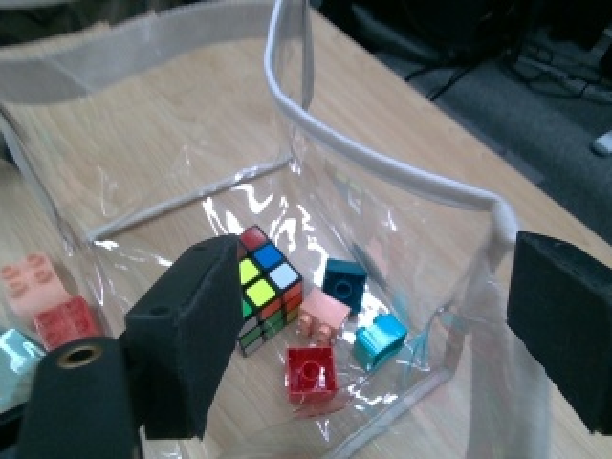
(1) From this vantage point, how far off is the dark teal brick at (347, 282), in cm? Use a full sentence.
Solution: The camera is separated from the dark teal brick at (347, 282) by 30.9 cm.
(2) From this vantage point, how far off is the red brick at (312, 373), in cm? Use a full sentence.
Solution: The camera is separated from the red brick at (312, 373) by 28.3 cm.
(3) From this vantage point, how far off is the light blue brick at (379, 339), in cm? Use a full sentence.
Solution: The camera is separated from the light blue brick at (379, 339) by 28.0 cm.
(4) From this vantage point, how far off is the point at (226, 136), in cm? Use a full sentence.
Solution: The camera is separated from the point at (226, 136) by 42.8 cm.
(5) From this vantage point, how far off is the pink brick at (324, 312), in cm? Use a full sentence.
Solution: The camera is separated from the pink brick at (324, 312) by 29.0 cm.
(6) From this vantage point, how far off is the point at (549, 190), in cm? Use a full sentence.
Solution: The camera is separated from the point at (549, 190) by 131.8 cm.
